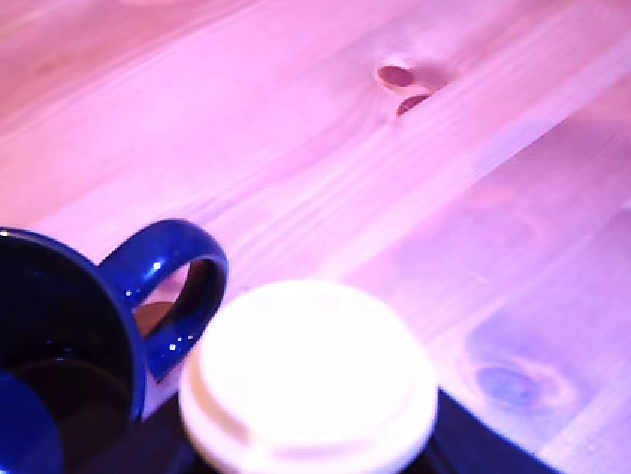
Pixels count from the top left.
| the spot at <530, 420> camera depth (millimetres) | 257 |
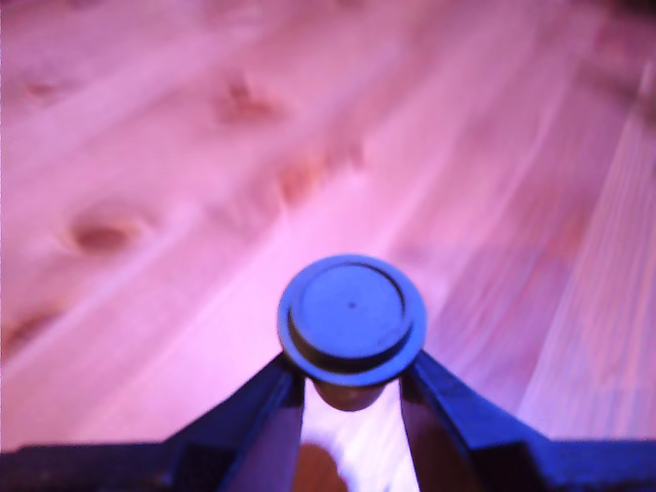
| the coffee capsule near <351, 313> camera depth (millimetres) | 108 |
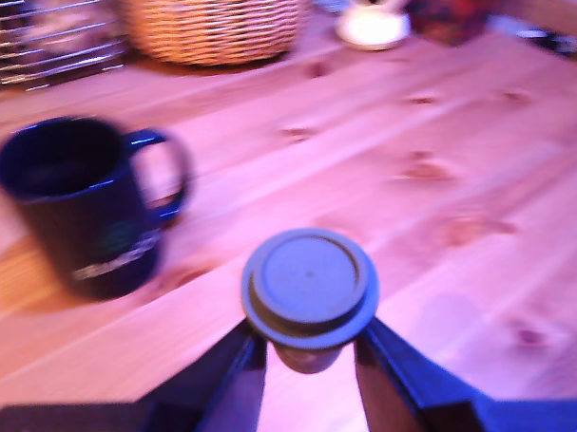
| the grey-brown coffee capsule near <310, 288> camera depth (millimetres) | 102 |
